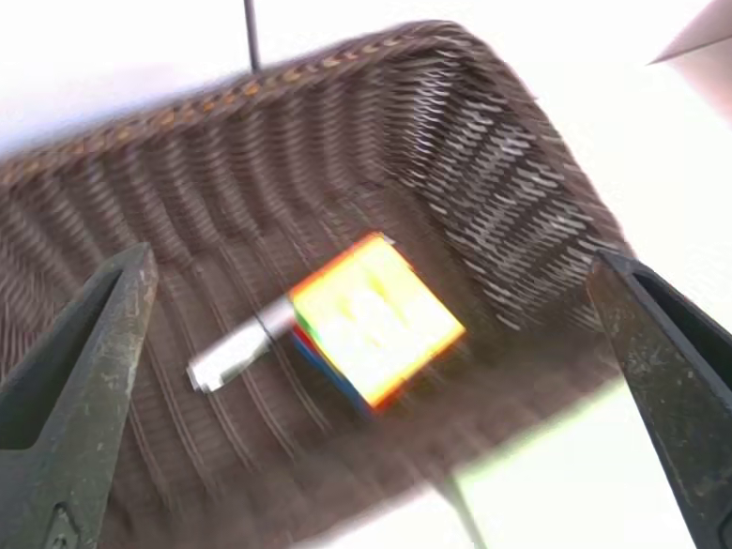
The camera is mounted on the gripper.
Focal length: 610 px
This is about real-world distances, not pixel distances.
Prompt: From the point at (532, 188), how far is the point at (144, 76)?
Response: approx. 18.9 cm

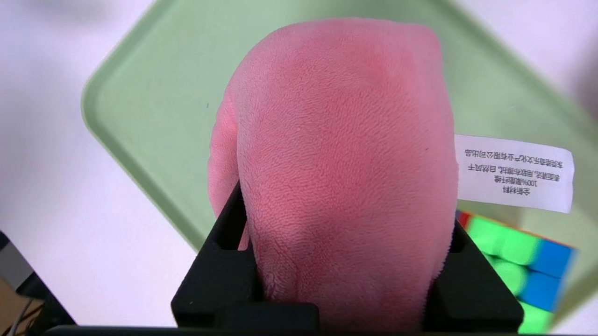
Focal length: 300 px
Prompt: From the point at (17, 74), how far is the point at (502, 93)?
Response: approx. 41.8 cm

